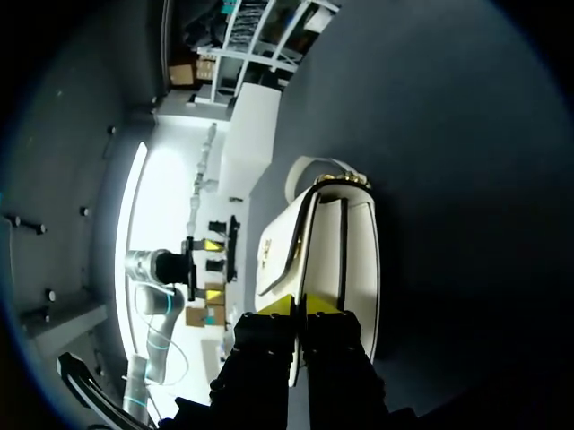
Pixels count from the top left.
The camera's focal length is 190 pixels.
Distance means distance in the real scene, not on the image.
### Compute the norm of the vector from the spot at pixel (273,204) to the spot at pixel (265,352).
about 0.388 metres

### Need depth of the spot at pixel (402,210) from the camera.
about 0.123 metres

### Distance of the spot at pixel (207,176) relative to the spot at pixel (403,172)?
about 3.223 metres

### please estimate depth for the spot at pixel (265,352)
about 0.064 metres

### Pick the nearer of the spot at pixel (204,261) and the spot at pixel (445,189).
the spot at pixel (445,189)

### How far away from the viewer does the spot at pixel (403,172) sit?
about 0.125 metres

